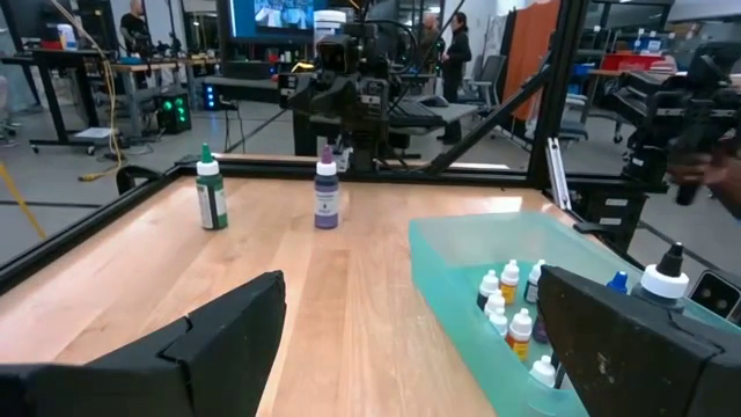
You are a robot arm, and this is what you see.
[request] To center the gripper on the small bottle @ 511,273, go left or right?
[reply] right
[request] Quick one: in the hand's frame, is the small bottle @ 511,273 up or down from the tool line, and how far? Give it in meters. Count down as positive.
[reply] 0.140
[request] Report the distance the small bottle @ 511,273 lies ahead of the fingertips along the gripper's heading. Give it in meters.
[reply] 0.251
